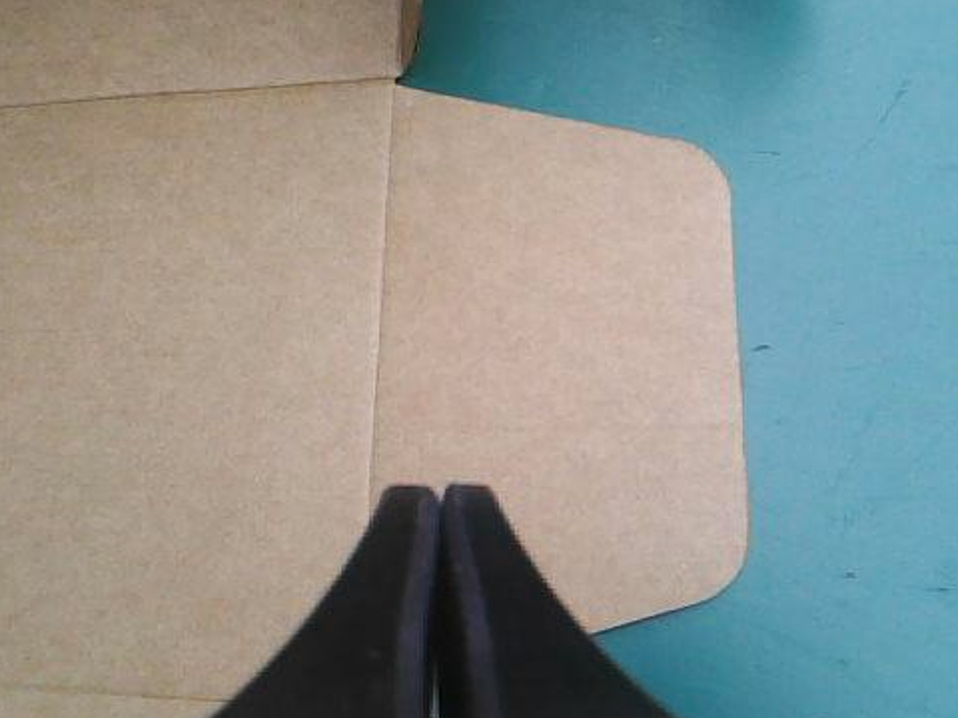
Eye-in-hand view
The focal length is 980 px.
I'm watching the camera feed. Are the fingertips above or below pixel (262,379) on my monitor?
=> below
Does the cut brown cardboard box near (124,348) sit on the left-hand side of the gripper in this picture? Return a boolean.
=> true
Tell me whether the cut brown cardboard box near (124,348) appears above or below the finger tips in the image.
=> above
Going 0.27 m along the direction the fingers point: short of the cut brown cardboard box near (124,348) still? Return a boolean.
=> false
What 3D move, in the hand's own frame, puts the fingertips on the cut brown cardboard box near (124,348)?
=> 0.092 m to the left, then 0.045 m down, then 0.167 m forward
